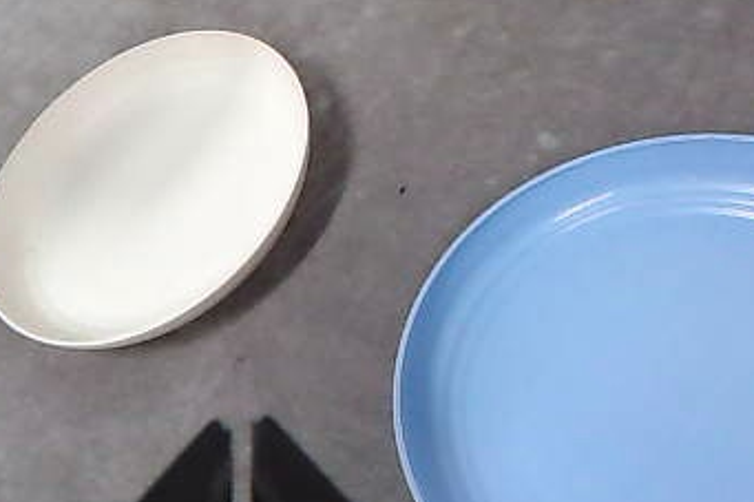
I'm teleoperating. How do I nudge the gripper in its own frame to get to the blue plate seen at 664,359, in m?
right 0.154 metres, down 0.108 metres and forward 0.214 metres
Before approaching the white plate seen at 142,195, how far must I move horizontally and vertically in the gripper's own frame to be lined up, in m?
left 0.051 metres and down 0.115 metres
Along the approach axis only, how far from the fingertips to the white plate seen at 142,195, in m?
0.405 metres
